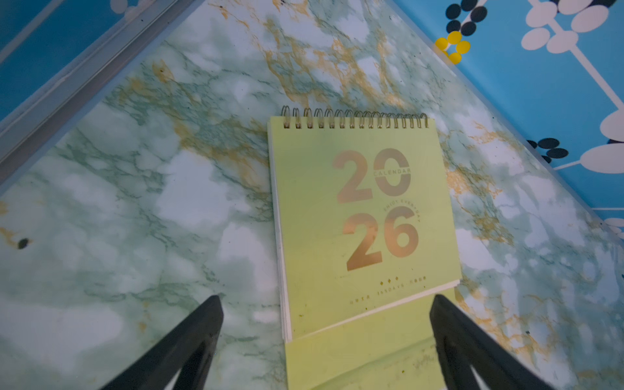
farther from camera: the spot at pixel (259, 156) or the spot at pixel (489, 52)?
The farther one is the spot at pixel (489, 52).
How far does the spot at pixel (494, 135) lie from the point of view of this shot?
The depth is 10.2in.
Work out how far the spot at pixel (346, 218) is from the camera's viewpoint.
I'd say 6.8in.
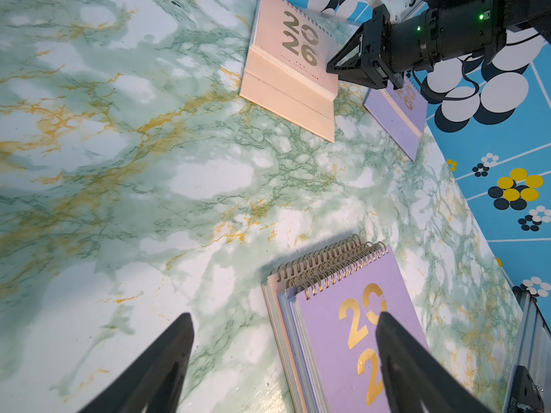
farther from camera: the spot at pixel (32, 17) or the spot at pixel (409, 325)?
The farther one is the spot at pixel (409, 325).
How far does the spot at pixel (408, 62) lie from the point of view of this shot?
The depth is 11.2in.
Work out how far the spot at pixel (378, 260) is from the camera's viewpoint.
I'd say 10.3in.
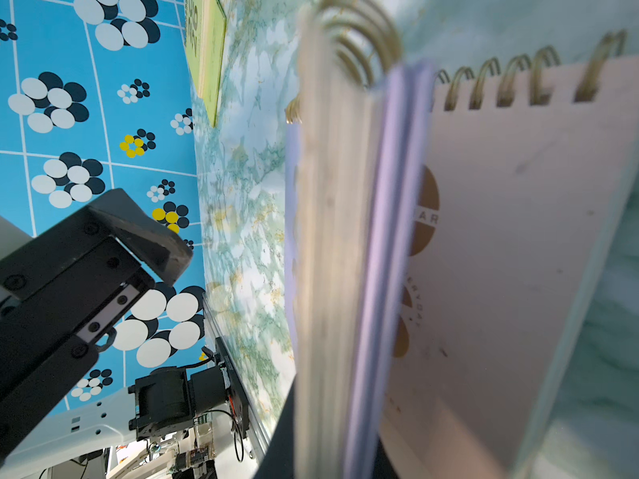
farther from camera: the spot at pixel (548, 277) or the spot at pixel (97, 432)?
The farther one is the spot at pixel (97, 432).
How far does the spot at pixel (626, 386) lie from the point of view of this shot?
The depth is 2.7in.
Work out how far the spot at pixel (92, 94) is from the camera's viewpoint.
I'd say 22.1in.
